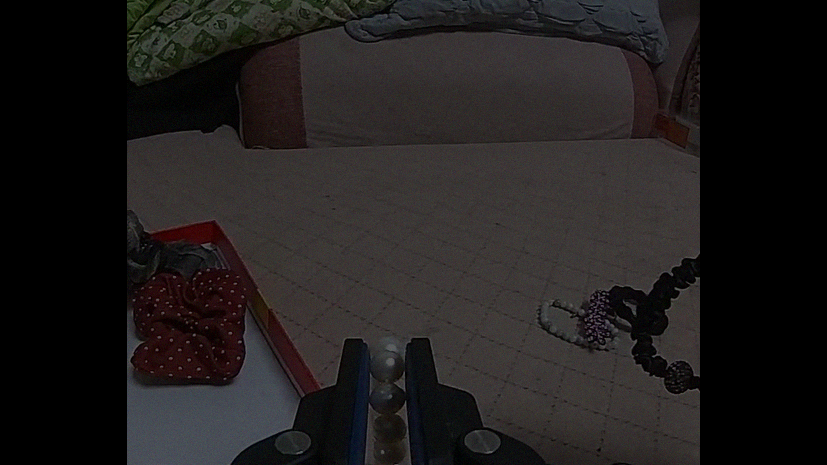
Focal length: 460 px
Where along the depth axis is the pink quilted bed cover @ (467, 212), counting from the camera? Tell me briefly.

About 0.497 metres from the camera.

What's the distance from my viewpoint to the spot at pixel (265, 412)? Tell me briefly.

Maybe 0.233 metres.

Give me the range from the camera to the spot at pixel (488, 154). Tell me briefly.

That's 0.683 metres.

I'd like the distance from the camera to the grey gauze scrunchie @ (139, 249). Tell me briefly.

0.276 metres from the camera.

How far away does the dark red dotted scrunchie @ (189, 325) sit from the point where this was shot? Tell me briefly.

The camera is 0.253 metres from the dark red dotted scrunchie @ (189, 325).

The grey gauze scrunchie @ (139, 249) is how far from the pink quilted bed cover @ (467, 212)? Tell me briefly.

They're about 0.333 metres apart.

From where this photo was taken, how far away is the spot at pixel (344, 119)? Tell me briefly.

I'd estimate 0.693 metres.

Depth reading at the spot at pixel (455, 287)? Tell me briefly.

I'd estimate 0.373 metres.

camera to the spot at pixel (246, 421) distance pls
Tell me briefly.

0.225 metres, roughly.

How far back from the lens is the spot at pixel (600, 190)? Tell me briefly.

About 0.580 metres.

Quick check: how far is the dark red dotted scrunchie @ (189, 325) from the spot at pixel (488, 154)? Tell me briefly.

It comes to 0.528 metres.

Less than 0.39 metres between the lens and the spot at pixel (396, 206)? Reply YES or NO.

NO

